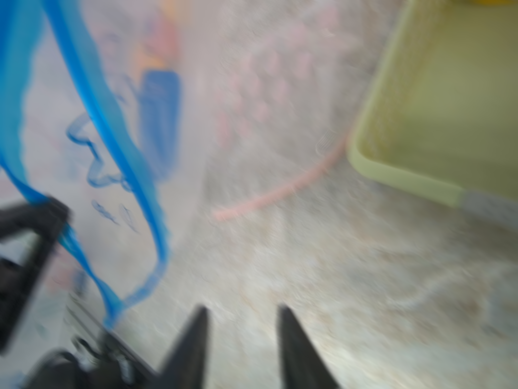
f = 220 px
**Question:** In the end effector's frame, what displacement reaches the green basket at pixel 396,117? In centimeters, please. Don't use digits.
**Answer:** Thirteen centimetres to the right, six centimetres up and fourteen centimetres forward.

